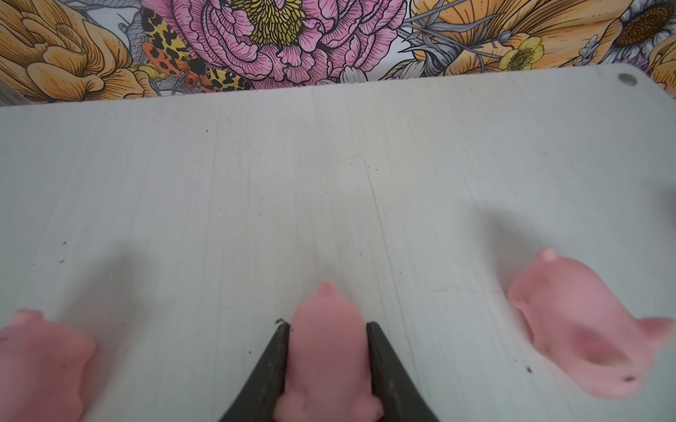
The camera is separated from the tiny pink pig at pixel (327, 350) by 7.7 cm.
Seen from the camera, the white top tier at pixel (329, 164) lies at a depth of 14.0 cm.
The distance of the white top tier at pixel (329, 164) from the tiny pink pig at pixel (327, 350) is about 9.2 cm.
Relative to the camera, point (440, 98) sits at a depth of 16.8 cm.
